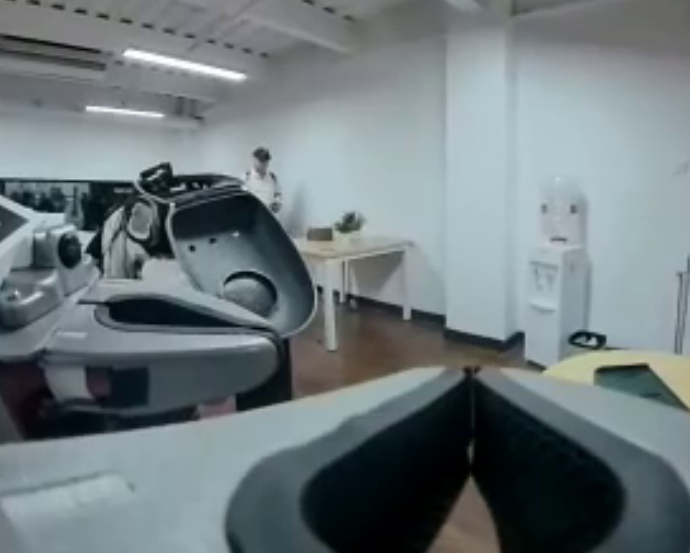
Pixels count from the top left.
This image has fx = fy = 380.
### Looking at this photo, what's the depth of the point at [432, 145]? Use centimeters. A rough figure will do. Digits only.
281

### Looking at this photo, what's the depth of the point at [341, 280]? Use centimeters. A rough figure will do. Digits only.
405

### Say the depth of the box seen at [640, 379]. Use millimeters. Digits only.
683

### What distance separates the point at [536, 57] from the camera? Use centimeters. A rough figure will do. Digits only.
200

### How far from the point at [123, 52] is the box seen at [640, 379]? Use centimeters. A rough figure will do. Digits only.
477

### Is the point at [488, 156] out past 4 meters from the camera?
no

